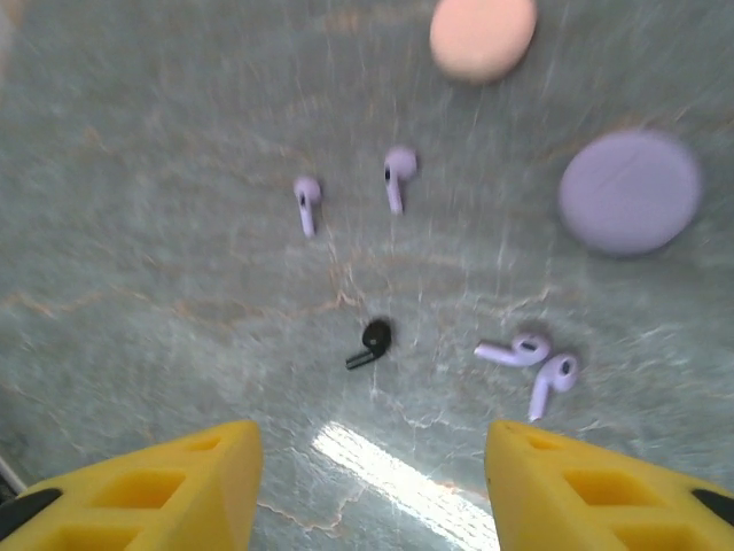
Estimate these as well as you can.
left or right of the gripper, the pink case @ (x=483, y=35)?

My answer: right.

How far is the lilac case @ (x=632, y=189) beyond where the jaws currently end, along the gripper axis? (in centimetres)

Roughly 9.9 centimetres.

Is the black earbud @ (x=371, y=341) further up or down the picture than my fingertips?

The black earbud @ (x=371, y=341) is further up in the picture.

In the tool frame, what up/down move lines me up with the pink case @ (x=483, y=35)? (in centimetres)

The up/down offset of the pink case @ (x=483, y=35) from the tool axis, in the gripper's own frame, is 8.1 centimetres up.

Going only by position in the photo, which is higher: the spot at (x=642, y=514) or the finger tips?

In the photo, the finger tips appear higher than the spot at (x=642, y=514).

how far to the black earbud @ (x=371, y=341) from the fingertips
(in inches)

Something like 5.3 inches.

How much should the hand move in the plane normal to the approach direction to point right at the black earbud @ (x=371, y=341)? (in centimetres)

Move 0.1 centimetres to the left and 5.8 centimetres down.

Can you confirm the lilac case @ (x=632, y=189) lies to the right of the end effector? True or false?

True.

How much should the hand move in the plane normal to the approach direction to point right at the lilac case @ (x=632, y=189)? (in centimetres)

The in-plane displacement from the gripper axis to the lilac case @ (x=632, y=189) amounts to 10.0 centimetres to the right and 2.6 centimetres up.

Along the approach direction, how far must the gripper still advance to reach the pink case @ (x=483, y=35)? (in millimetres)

I'd say 163 millimetres.

